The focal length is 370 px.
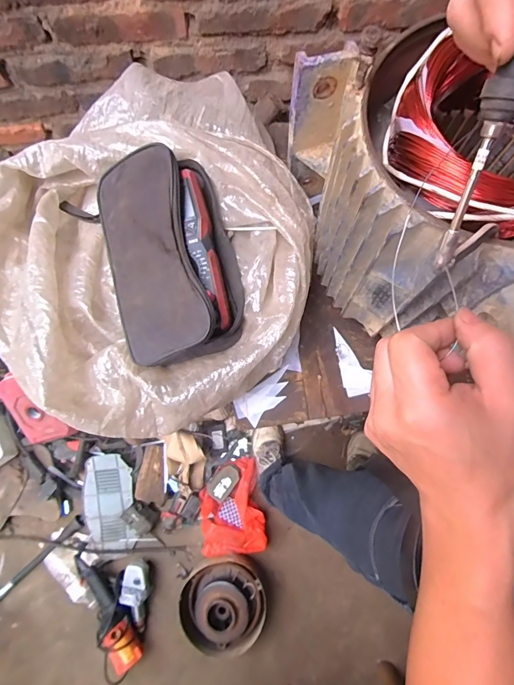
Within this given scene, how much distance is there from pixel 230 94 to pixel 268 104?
0.848 feet

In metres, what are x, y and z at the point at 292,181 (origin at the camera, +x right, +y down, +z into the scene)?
(0.044, -0.200, 0.460)

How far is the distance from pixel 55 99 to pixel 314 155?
2.088ft

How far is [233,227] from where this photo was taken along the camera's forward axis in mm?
448

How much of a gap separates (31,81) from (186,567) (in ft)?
4.453

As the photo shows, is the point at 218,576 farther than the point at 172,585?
No

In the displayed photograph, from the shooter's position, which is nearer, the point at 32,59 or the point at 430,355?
the point at 430,355

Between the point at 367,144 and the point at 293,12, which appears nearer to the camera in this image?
the point at 367,144

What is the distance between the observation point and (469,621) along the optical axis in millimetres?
217

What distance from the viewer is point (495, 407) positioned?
0.197 m

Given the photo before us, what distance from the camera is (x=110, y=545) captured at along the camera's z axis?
1194 mm

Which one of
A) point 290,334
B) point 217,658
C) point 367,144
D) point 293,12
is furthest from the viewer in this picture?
point 217,658

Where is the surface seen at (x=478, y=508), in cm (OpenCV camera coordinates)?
(12.7, 9.4, 21.1)

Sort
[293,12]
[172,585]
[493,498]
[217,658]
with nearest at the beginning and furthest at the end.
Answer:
[493,498]
[293,12]
[217,658]
[172,585]

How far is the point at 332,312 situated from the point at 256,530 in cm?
90.7

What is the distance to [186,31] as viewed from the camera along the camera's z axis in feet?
2.132

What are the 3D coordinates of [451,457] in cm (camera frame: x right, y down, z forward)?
(10.4, 6.2, 19.8)

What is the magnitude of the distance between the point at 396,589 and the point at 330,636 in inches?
39.12

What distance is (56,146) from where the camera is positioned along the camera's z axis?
42.3 centimetres

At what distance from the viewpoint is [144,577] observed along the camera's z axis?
1117 mm

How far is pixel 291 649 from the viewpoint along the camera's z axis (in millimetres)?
1171

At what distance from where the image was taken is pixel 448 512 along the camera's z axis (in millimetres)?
227

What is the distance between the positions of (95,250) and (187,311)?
0.528 ft
